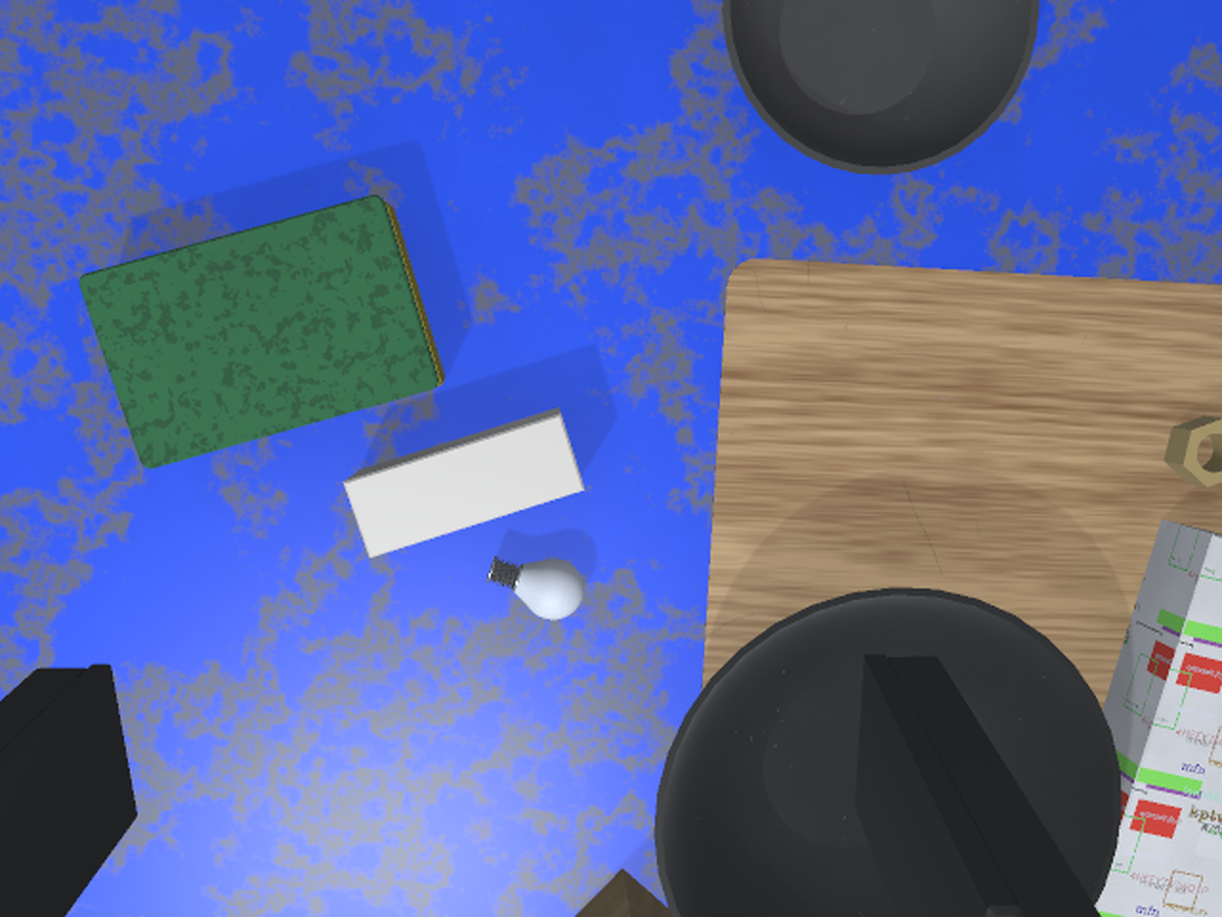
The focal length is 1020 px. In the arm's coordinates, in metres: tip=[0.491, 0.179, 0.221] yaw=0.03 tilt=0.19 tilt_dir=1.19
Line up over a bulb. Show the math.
Bulb: pixel (541, 585)
Going straight down, the gripper lands at: (524, 462)
Offset right in the picture ≈ 0.005 m
Offset up in the picture ≈ -0.051 m
Picture right, in the arm's axes = (cos(yaw), sin(yaw)) = (cos(0.03), sin(0.03)) = (1.000, 0.030)
Picture up, in the arm's axes = (-sin(yaw), cos(yaw)) = (-0.030, 1.000)
Move = offset right × picture right + offset up × picture up = 0.005 × (1.000, 0.030) + (-0.051) × (-0.030, 1.000) = (0.007, -0.051) m
Goal = tip + move = (0.491, 0.179) + (0.007, -0.051) = (0.498, 0.128) m
Length of the move = √(0.007² + (-0.051)²) = 0.051 m
Already lined up (within 0.02 m)? 0.051 ≥ 0.02, so no
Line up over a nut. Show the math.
Nut: pixel (1221, 457)
Going straight down, the gripper lands at: (524, 462)
Offset right in the picture ≈ 0.296 m
Offset up in the picture ≈ -0.008 m
Picture right, in the arm's axes = (cos(yaw), sin(yaw)) = (cos(0.03), sin(0.03)) = (1.000, 0.030)
Picture up, in the arm's axes = (-sin(yaw), cos(yaw)) = (-0.030, 1.000)
Move = offset right × picture right + offset up × picture up = 0.296 × (1.000, 0.030) + (-0.008) × (-0.030, 1.000) = (0.296, 0.001) m
Goal = tip + move = (0.491, 0.179) + (0.296, 0.001) = (0.787, 0.180) m
Length of the move = √(0.296² + 0.001²) = 0.296 m
Already lined up (within 0.02 m)? 0.296 ≥ 0.02, so no
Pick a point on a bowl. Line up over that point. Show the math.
Bowl: pixel (797, 747)
Going straight down, the gripper lands at: (524, 462)
Offset right in the picture ≈ 0.113 m
Offset up in the picture ≈ -0.130 m
Picture right, in the arm's axes = (cos(yaw), sin(yaw)) = (cos(0.03), sin(0.03)) = (1.000, 0.030)
Picture up, in the arm's axes = (-sin(yaw), cos(yaw)) = (-0.030, 1.000)
Move = offset right × picture right + offset up × picture up = 0.113 × (1.000, 0.030) + (-0.130) × (-0.030, 1.000) = (0.117, -0.127) m
Goal = tip + move = (0.491, 0.179) + (0.117, -0.127) = (0.608, 0.052) m
Length of the move = √(0.117² + (-0.127)²) = 0.173 m
Already lined up (within 0.02 m)? 0.173 ≥ 0.02, so no
